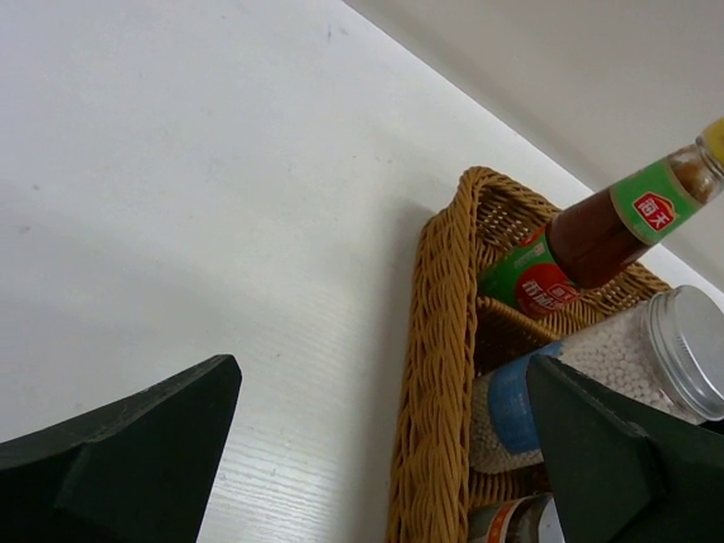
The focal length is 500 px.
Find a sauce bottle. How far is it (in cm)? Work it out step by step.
Pixel: (592, 240)
Edge pixels: (598, 191), (643, 253)
Size in pixels = √((643 − 598)² + (253 − 191)²) = 77 px
Real size ≈ 4.3 cm
Depth = focal length × real size ÷ size in pixels = 500 × 4.3 ÷ 77 = 27.9 cm
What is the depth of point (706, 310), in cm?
21.7
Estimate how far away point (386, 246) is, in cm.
35.0
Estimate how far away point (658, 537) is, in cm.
7.5
